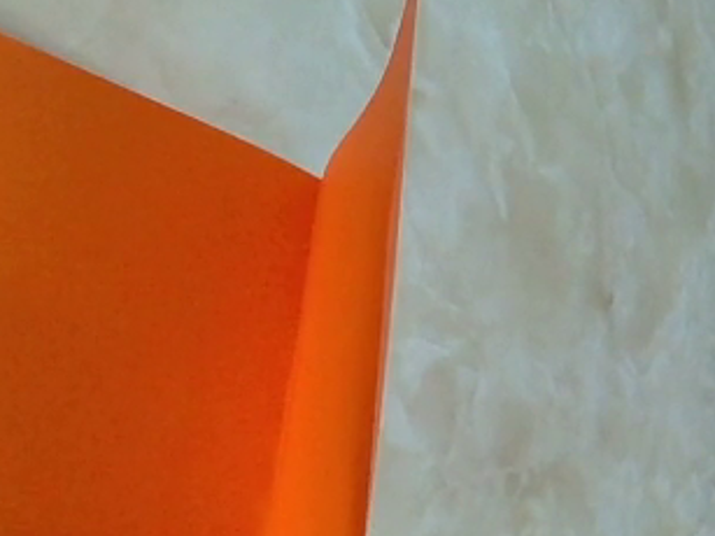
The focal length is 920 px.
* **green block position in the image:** no green block visible
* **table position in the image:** x=597, y=224
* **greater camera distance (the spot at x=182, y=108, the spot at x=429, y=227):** the spot at x=429, y=227
